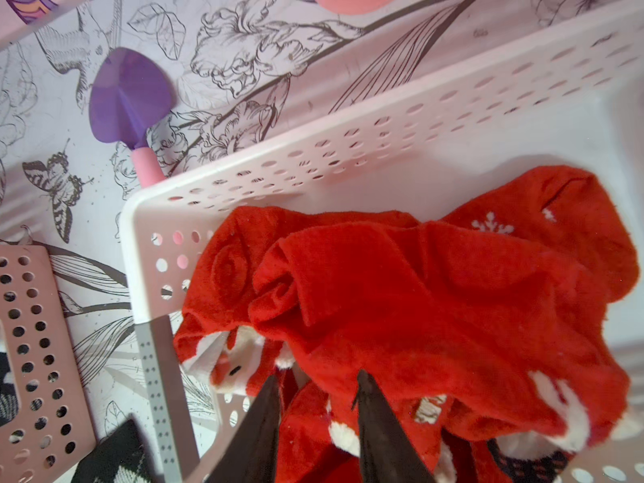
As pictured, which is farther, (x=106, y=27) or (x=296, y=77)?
(x=106, y=27)

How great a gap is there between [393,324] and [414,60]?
175 millimetres

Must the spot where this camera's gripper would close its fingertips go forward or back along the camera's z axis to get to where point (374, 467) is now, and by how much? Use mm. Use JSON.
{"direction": "back", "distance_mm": 22}

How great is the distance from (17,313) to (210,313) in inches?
8.75

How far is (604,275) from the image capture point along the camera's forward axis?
0.471 feet

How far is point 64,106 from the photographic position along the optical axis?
0.262 meters

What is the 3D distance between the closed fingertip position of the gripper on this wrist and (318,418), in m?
0.084

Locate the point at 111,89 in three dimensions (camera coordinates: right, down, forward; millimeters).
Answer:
(-176, -118, 220)

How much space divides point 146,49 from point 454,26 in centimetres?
25.8

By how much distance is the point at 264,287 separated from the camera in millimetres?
145

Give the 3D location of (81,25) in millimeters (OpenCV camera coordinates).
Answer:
(-235, -196, 256)

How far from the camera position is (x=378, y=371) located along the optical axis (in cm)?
11.2

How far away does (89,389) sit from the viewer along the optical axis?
0.260 m

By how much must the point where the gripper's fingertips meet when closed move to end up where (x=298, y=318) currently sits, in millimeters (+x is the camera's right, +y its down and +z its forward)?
(-10, -15, 32)

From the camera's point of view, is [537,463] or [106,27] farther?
[106,27]

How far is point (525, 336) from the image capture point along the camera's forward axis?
10.7 centimetres

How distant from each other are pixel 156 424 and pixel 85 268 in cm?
19.6

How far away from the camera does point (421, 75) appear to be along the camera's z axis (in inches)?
7.48

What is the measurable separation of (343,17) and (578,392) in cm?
24.6

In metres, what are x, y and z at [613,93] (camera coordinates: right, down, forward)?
(0.167, -0.079, 0.157)

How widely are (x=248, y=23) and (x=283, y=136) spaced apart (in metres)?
0.158

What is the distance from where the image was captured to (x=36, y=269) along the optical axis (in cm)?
25.2

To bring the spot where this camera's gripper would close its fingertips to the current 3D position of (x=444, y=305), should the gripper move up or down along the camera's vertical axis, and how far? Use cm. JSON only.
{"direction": "up", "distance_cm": 2.5}

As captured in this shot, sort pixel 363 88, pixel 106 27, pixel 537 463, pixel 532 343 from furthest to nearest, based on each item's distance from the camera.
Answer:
pixel 106 27
pixel 363 88
pixel 537 463
pixel 532 343

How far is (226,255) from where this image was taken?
16.1 cm

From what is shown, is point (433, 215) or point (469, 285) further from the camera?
point (433, 215)

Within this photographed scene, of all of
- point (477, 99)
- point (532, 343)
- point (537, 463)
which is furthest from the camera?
point (537, 463)
